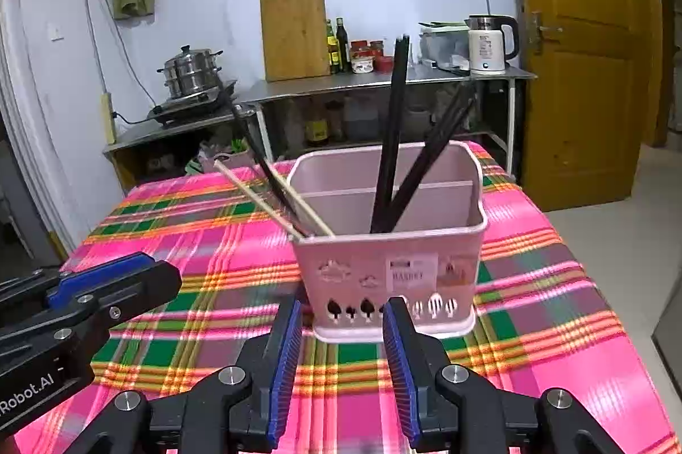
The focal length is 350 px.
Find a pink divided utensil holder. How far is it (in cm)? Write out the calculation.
Pixel: (425, 261)
Edges: (294, 250), (482, 236)
Apparent span = sqrt((482 - 294)^2 + (250 - 236)^2) = 189 px
Actual span ≈ 13.8 cm
Depth = focal length * actual span / apparent span = 350 * 13.8 / 189 = 25.6 cm
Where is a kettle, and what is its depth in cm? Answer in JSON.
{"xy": [488, 56], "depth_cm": 114.4}
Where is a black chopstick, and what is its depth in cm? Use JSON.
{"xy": [390, 141], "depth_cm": 21.2}
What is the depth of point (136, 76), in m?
1.528
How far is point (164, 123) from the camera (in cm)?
134.0
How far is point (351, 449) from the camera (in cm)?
21.2
